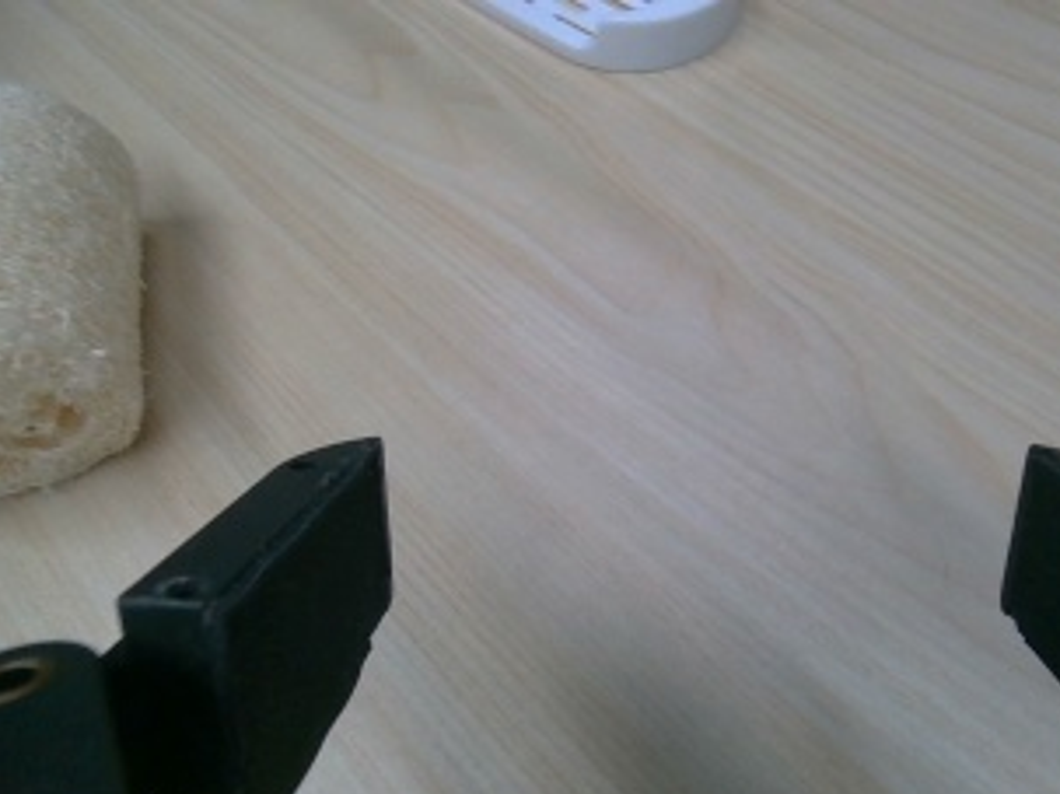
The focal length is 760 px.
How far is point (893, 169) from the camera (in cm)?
20.7
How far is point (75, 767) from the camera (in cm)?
4.9
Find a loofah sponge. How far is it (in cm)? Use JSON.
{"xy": [12, 376], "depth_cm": 13.4}
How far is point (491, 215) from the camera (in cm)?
20.1
